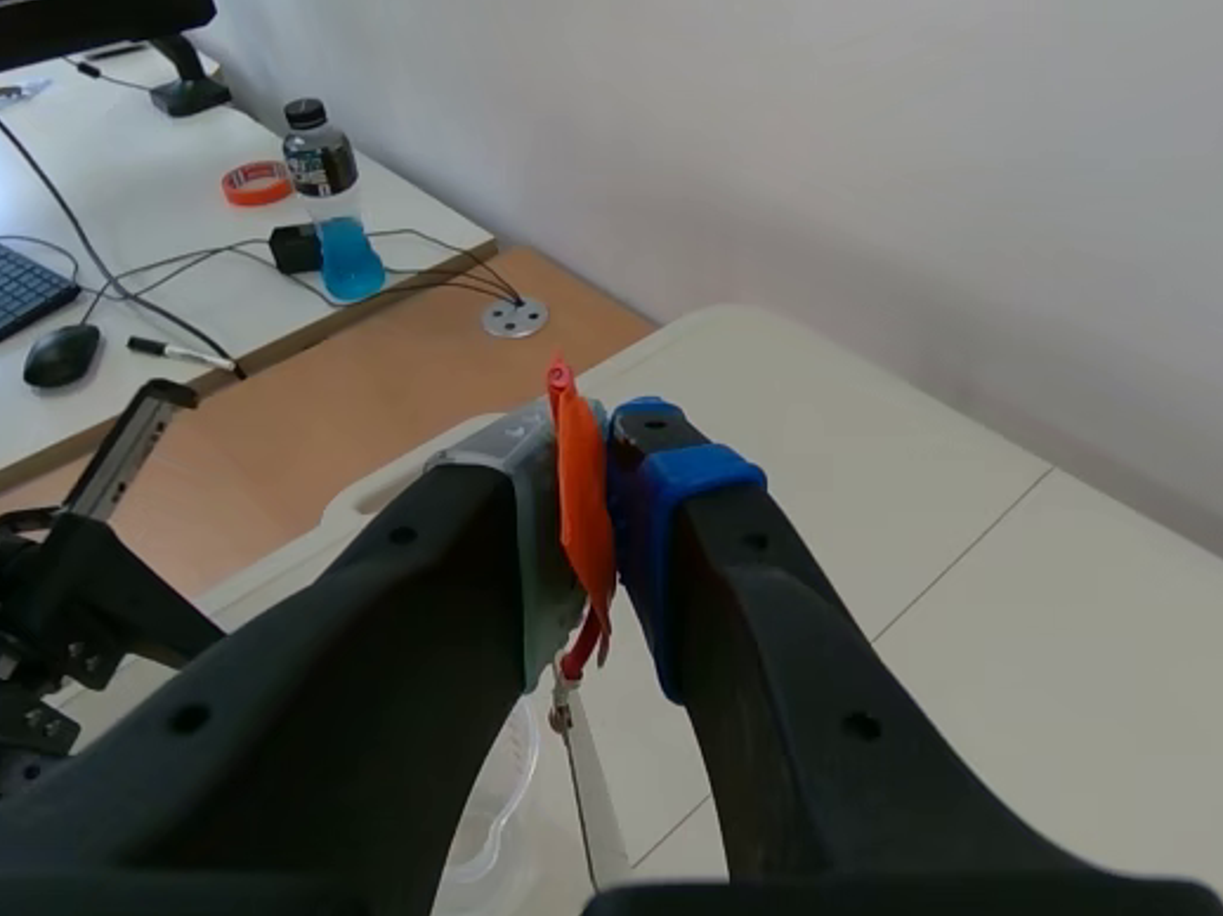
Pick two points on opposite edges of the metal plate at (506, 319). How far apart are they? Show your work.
Actual span ~ 7.4 cm
Edge pixels: (482, 323), (548, 317)
Span in pixels = sqrt((548 - 482)**2 + (323 - 317)**2) = 66 px
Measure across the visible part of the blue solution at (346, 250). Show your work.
Actual span ~ 9.4 cm
Edge pixels: (335, 217), (362, 298)
Span in pixels = sqrt((362 - 335)**2 + (298 - 217)**2) = 85 px
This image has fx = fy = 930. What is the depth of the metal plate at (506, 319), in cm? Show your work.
Depth = focal length * actual span / span in pixels = 930 * 7.4 / 66 = 104.3 cm
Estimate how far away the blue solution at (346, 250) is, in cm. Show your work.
Depth = focal length * actual span / span in pixels = 930 * 9.4 / 85 = 102.8 cm
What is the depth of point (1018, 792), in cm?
41.8
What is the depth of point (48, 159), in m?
1.300
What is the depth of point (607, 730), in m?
0.444
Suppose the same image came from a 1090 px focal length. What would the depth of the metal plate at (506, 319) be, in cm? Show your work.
Depth = focal length * actual span / span in pixels = 1090 * 7.4 / 66 = 122.2 cm
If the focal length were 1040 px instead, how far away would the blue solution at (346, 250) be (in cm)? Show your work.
Depth = focal length * actual span / span in pixels = 1040 * 9.4 / 85 = 115.0 cm
